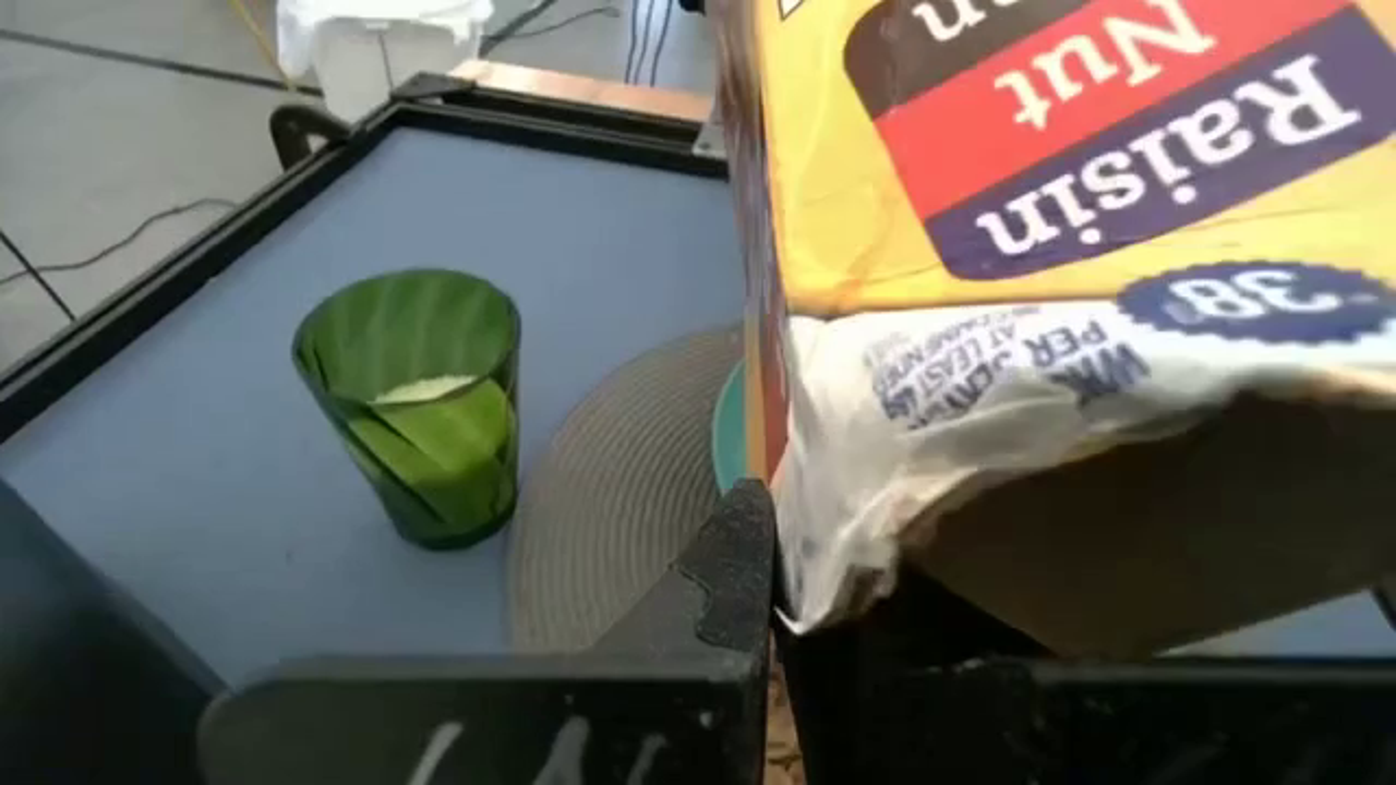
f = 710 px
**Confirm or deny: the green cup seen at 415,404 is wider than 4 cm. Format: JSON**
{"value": true}

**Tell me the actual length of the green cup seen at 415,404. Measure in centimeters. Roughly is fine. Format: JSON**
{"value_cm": 13}

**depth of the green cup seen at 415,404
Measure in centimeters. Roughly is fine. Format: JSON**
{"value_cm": 27}

